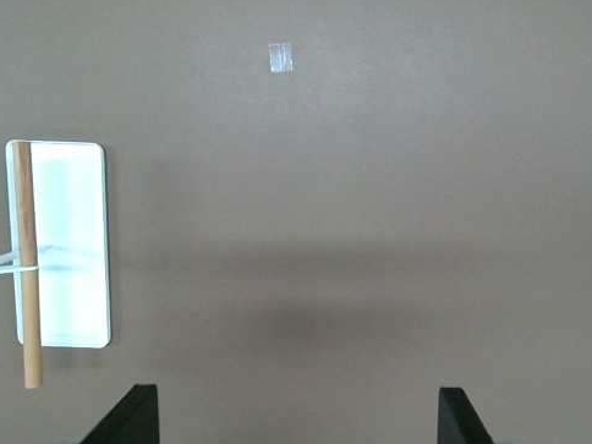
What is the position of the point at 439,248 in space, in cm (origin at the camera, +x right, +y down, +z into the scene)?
(16.7, 3.1, 53.9)

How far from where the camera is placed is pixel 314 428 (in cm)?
58.1

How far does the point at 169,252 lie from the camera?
1.841 ft

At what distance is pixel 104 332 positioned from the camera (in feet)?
1.887

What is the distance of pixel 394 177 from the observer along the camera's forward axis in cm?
53.1

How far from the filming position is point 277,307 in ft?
1.844

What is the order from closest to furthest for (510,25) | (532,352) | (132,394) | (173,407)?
(132,394) → (510,25) → (532,352) → (173,407)

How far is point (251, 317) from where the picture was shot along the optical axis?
0.566m

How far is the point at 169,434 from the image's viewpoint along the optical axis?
1.954 ft

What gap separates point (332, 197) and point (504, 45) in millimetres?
253

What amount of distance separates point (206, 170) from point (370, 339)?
27.4cm

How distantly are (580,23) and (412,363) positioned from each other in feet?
1.408

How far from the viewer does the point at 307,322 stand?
0.562m

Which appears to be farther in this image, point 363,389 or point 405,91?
point 363,389

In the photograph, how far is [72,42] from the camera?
53.4cm

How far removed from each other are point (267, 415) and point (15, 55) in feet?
1.651

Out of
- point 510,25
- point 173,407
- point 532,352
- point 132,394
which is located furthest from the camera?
point 173,407

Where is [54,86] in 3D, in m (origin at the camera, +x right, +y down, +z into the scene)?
(-0.268, -0.151, 0.543)

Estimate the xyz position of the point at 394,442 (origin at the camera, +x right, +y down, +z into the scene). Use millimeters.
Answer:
(122, 272, 577)

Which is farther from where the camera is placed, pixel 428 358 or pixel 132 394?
pixel 428 358

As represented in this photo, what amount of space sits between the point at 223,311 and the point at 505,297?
1.094 feet

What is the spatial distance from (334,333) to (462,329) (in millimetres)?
153

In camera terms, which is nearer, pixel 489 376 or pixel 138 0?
pixel 138 0
